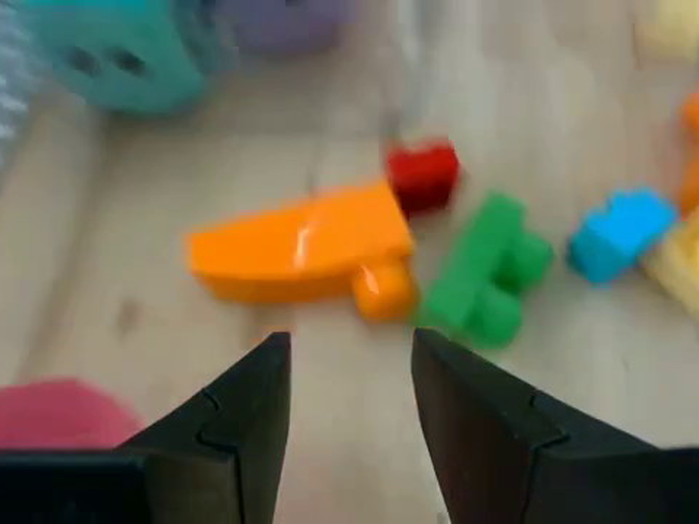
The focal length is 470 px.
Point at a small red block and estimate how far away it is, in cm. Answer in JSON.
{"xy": [423, 172], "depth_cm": 21.2}
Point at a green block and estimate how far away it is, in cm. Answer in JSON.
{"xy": [482, 270], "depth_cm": 19.0}
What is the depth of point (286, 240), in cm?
20.5
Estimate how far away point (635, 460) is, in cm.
4.2
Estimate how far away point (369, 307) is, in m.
0.20
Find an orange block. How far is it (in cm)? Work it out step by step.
Pixel: (302, 255)
Endpoints: (207, 287), (412, 244)
Size in the image = √((412 - 207)² + (287 - 244)²) = 209 px
Real size ≈ 9.2 cm
Depth = focal length × real size / size in the image = 470 × 9.2 / 209 = 20.7 cm
